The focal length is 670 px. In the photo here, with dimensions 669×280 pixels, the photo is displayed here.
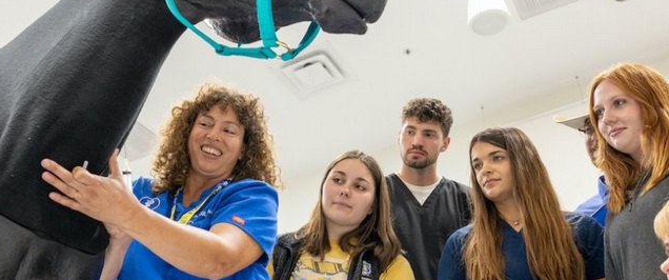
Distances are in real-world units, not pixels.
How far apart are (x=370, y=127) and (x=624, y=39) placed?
178 cm

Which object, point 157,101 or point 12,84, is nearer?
point 12,84

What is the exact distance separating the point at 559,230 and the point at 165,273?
946 millimetres

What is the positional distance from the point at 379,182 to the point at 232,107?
668 millimetres

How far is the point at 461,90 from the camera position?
463 centimetres

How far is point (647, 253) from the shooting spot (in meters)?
1.28

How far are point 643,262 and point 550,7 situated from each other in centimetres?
286

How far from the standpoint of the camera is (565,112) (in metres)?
4.65

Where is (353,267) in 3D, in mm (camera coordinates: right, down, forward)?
(48, 321, 1693)

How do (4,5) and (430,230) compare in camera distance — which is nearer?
(430,230)

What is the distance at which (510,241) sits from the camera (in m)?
1.63

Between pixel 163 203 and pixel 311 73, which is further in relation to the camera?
pixel 311 73

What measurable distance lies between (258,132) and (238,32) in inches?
14.2

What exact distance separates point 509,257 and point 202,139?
778 millimetres

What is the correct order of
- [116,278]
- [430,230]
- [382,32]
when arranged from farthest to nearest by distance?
1. [382,32]
2. [430,230]
3. [116,278]

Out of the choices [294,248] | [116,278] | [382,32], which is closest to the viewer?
[116,278]

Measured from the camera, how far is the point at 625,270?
1.35m

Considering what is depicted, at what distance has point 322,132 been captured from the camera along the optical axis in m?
4.99

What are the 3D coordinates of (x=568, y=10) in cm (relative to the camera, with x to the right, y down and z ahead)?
(134, -74, 392)

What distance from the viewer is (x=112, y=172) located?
0.99 metres

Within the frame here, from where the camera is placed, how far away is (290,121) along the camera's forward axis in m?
4.80

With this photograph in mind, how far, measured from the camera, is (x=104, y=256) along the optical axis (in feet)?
3.35

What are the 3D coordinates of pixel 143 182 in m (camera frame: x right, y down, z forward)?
(-0.39, 0.09, 1.35)
